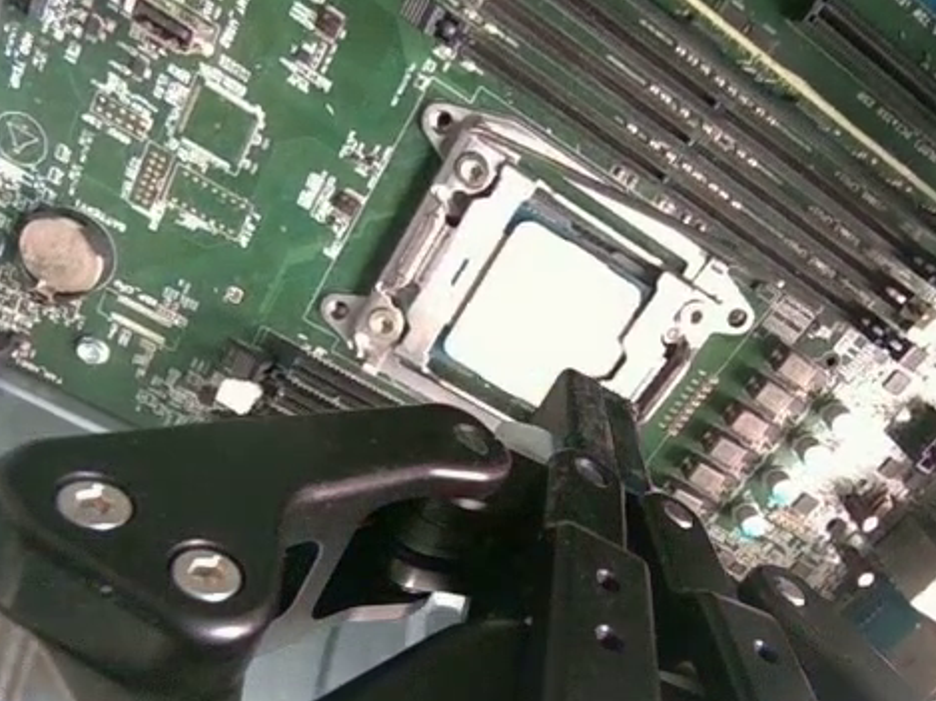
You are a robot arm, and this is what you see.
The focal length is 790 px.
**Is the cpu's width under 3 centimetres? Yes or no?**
No

